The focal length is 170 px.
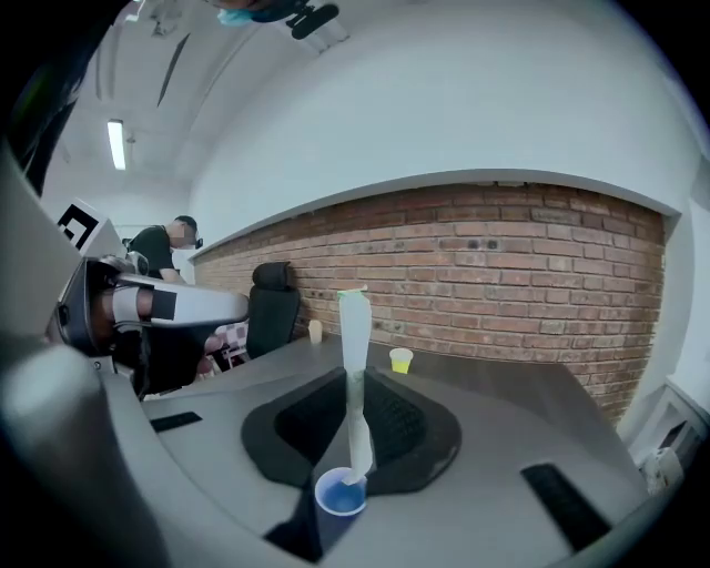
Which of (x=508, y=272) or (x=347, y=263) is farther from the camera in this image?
(x=347, y=263)

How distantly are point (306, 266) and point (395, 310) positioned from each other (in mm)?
538

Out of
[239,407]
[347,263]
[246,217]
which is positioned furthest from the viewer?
[246,217]

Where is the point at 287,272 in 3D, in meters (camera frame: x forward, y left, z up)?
(0.883, 0.364, 0.075)

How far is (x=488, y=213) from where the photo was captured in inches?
18.59

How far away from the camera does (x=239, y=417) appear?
30.5cm

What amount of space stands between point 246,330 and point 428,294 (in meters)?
1.18

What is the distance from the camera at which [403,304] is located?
26.17 inches

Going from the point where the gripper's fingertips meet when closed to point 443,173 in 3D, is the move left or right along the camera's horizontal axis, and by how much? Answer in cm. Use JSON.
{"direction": "right", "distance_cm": 28.4}

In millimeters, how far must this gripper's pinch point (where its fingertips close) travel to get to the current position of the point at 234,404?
483

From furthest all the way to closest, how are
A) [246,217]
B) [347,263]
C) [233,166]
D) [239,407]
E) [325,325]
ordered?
[233,166] > [246,217] > [325,325] > [347,263] > [239,407]

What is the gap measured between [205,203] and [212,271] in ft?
2.91

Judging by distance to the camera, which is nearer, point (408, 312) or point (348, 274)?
point (408, 312)

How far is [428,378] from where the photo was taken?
1.520 ft

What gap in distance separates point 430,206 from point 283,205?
69.9 centimetres

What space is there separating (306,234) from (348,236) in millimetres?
279

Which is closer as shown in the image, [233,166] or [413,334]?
[413,334]

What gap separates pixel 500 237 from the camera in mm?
463

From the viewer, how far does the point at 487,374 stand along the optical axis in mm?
429

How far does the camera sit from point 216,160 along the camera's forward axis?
4.606 feet

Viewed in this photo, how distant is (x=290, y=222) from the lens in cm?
95.5

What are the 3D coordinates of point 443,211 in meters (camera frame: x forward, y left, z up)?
(0.552, -0.329, 0.277)

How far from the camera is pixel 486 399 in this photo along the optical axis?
12.95 inches

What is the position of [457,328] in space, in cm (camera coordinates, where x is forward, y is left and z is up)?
(56.5, -38.7, -16.1)

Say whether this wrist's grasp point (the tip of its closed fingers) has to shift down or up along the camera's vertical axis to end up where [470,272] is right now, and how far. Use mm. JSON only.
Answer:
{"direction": "up", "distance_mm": 102}

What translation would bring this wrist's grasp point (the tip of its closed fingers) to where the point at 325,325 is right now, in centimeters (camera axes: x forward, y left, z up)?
(78.2, 14.8, -16.1)

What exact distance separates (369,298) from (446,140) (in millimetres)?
665
